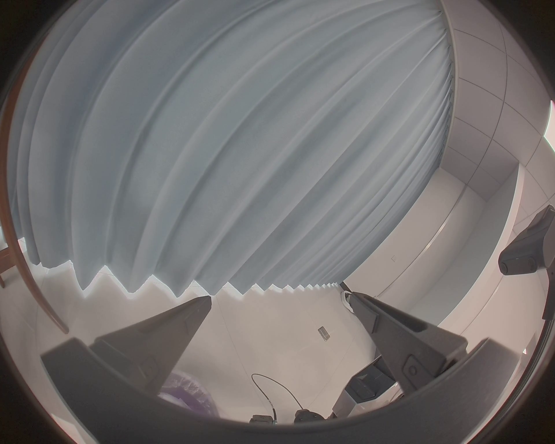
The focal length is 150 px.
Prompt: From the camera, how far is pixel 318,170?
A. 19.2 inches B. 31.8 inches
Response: A

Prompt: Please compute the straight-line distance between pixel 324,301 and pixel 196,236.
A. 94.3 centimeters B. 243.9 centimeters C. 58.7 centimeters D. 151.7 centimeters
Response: D

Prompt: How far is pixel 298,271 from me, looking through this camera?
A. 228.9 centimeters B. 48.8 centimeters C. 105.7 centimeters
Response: C

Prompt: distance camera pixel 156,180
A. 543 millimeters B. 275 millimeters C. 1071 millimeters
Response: B

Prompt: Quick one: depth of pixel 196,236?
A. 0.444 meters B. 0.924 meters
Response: A

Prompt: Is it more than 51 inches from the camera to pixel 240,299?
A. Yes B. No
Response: B

